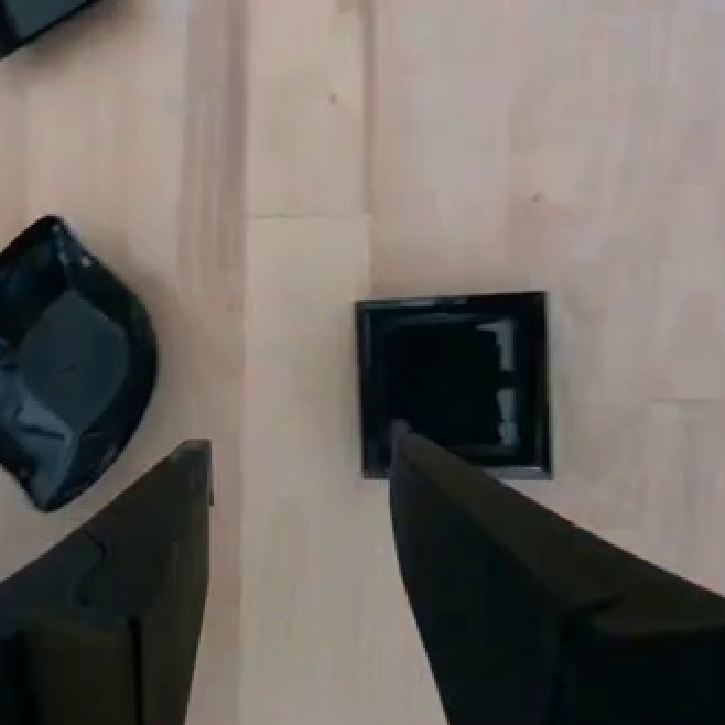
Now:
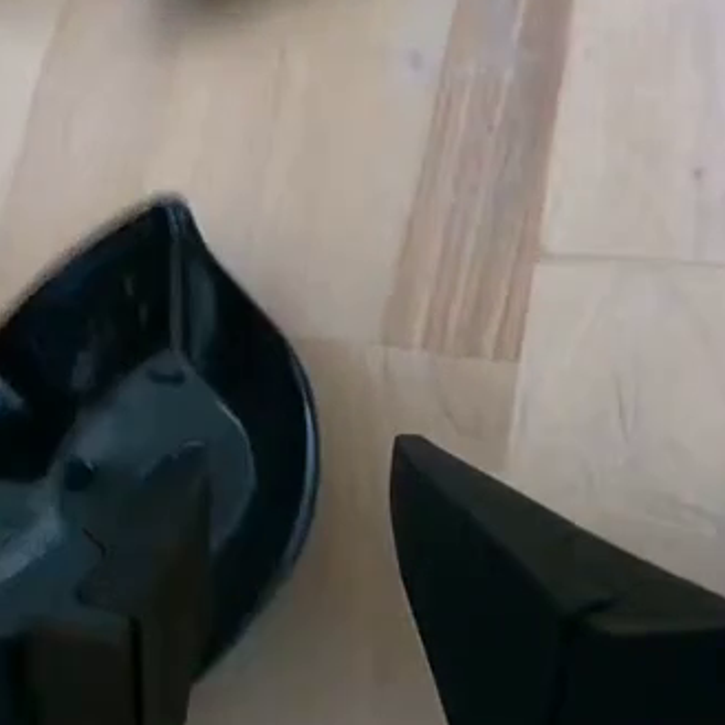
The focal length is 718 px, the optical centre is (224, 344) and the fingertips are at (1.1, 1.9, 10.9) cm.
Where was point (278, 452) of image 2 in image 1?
[139, 343]
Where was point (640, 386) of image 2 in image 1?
[295, 279]
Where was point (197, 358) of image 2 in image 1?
[84, 295]
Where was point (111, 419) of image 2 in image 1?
[46, 332]
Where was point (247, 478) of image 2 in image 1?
[124, 355]
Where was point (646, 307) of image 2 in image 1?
[294, 238]
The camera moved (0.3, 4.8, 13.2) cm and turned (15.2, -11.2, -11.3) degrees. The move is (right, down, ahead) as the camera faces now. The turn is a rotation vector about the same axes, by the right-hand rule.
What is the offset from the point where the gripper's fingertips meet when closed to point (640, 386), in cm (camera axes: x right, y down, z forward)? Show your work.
In image 1: (295, 279)
Lens distortion: small
Without the rotation = (295, 279) rotated by (-15.2, 11.2, 11.3) degrees = (436, 502)
Disparity in x = 436 − 640 = -204 px
Pixels from centre = 436 − 224 = 212 px
Depth = (focal length × move right − pixels from centre × move ahead) / disparity = (718 × 0.3 − 212 × 13.2) / (-204) = (215.4 − 2798.4) / (-204) = -2583 / (-204) = 12.7 cm
Right of the camera = (x − centre x) × depth / focal length = (640 − 224) × 12.7 / 718 = 7.4 cm
Down from the camera = (y − centre y) × depth / focal length = (386 − 344) × 12.7 / 718 = 0.7 cm
From the fingertips = (right, down, depth) − fingertips = (7.4, 0.7, 12.7) − (1.1, 1.9, 10.9) = (6.3, -1.2, 1.8) cm
Between the fingers? no
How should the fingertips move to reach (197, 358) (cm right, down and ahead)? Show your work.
In image 1: (84, 295)
Lens distortion: small
Without the rotation = (84, 295) rotated by (-15.2, 11.2, 11.3) degrees = (218, 473)
Disparity in y = 473 − 358 = 115 px
Pixels from centre = 473 − 344 = 129 px
Depth = (focal length × move down − pixels from centre × move ahead) / disparity = (718 × 4.8 − 129 × 13.2) / 115 = (3446.4 − 1702.8) / 115 = 1743.6 / 115 = 15.2 cm
Right of the camera = (x − centre x) × depth / focal length = (197 − 224) × 15.2 / 718 = -0.6 cm
Down from the camera = (y − centre y) × depth / focal length = (358 − 344) × 15.2 / 718 = 0.3 cm
From the fingertips = (right, down, depth) − fingertips = (-0.6, 0.3, 15.2) − (1.1, 1.9, 10.9) = (-1.7, -1.6, 4.3) cm
Between the fingers? no
